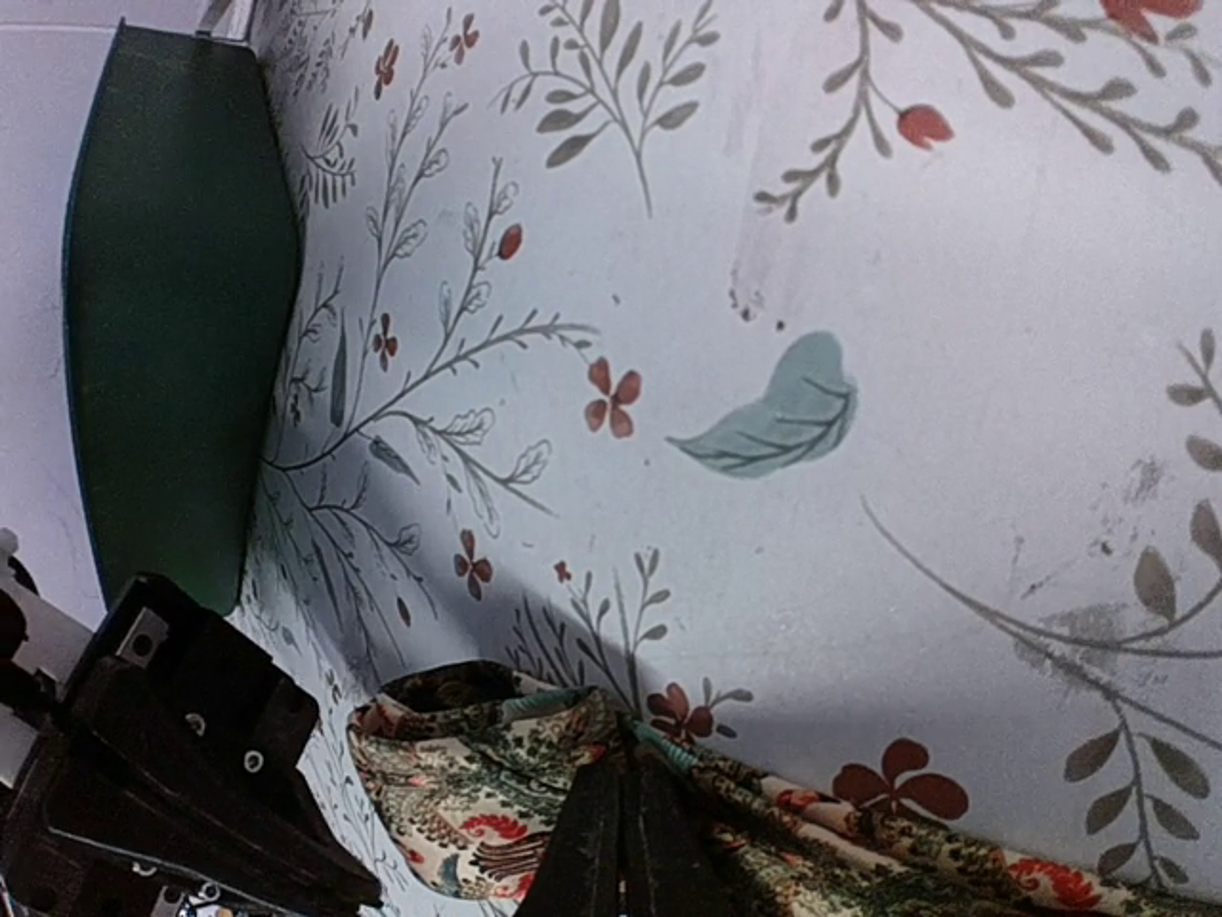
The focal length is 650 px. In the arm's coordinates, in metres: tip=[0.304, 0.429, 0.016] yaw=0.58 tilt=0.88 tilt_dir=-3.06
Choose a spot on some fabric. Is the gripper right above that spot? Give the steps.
Fabric: at (468, 753)
Going straight down, the gripper lands at: (649, 773)
Gap right in the picture ≈ -0.017 m
Gap up in the picture ≈ 0.005 m
Picture right, in the arm's axes = (cos(yaw), sin(yaw)) = (cos(0.58), sin(0.58)) = (0.836, 0.548)
Picture up, in the arm's axes = (-sin(yaw), cos(yaw)) = (-0.548, 0.836)
Move = gap right · picture right + gap up · picture up = -0.017 · (0.836, 0.548) + 0.005 · (-0.548, 0.836) = (-0.017, -0.005) m
New position = tip + move = (0.304, 0.429) + (-0.017, -0.005) = (0.287, 0.424) m
Distance to move = √((-0.017)² + (-0.005)²) = 0.018 m
Lined up (within 0.02 m)? 0.018 < 0.02, so yes
